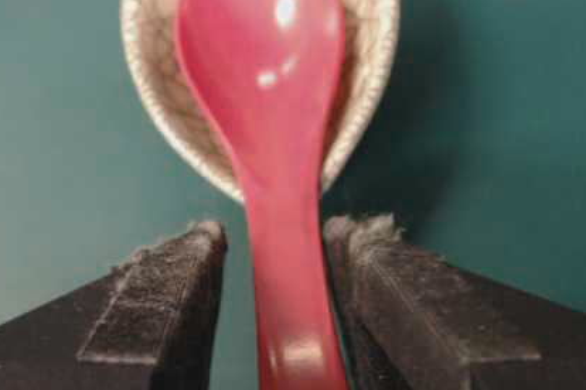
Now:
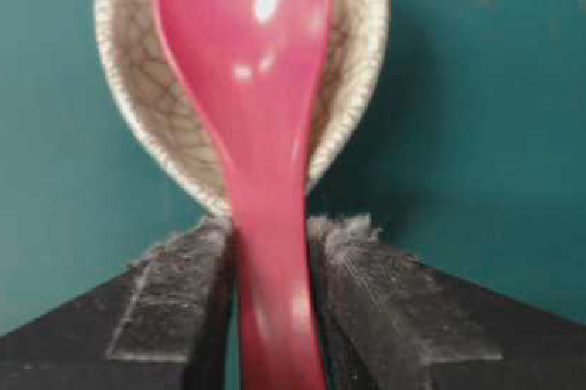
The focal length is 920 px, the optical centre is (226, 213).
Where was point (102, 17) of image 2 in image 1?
[129, 37]
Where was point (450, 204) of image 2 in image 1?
[485, 167]
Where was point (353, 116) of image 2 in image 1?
[372, 98]
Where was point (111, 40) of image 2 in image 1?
[139, 57]
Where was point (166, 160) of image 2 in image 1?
[200, 164]
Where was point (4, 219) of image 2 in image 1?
[68, 234]
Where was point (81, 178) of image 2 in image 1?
[133, 187]
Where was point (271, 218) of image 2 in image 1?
[295, 207]
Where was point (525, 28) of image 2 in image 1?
out of view
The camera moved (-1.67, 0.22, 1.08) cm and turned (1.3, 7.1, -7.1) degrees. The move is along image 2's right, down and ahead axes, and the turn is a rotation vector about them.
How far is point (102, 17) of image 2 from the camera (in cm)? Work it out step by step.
In image 1: (129, 37)
Lens distortion: small
Without the rotation = (129, 37) rotated by (-1.3, -7.1, 7.1) degrees = (34, 37)
Parallax in x = 34 - 102 = -68 px
Pixels from centre = 34 - 226 = -192 px
Depth = (focal length · move right - pixels from centre · move ahead) / parallax = (920 · (-1.67) - (-192) · 1.08) / (-68) = (-1536.4 - (-207.36)) / (-68) = -1329.04 / (-68) = 19.5 cm
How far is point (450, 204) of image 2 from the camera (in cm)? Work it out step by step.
In image 1: (485, 167)
Lens distortion: small
Without the rotation = (485, 167) rotated by (-1.3, -7.1, 7.1) degrees = (368, 213)
Parallax in x = 368 - 450 = -82 px
Pixels from centre = 368 - 226 = 142 px
Depth = (focal length · move right - pixels from centre · move ahead) / parallax = (920 · (-1.67) - 142 · 1.08) / (-82) = (-1536.4 - 153.36) / (-82) = -1689.76 / (-82) = 20.6 cm
